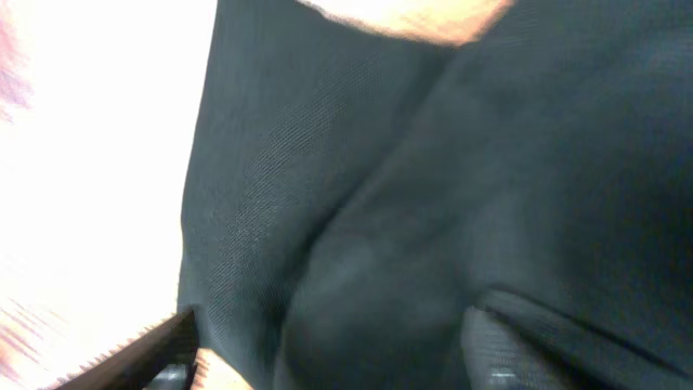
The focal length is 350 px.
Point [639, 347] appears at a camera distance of 10 centimetres.
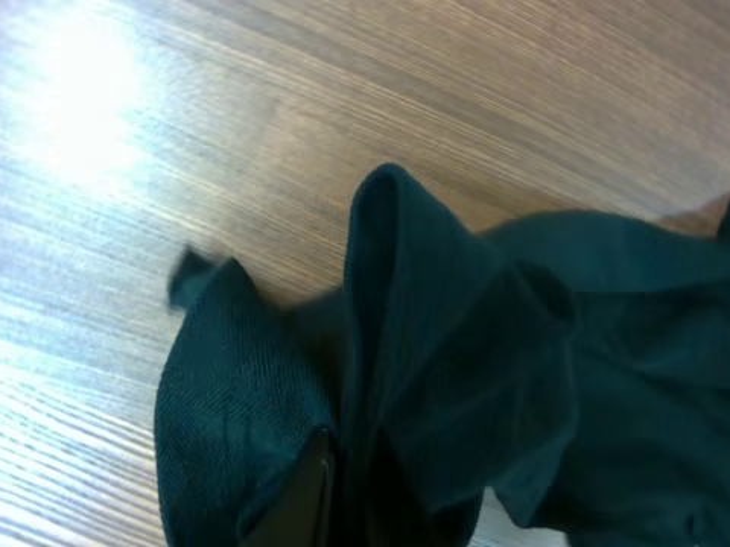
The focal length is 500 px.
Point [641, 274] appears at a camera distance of 34 centimetres.
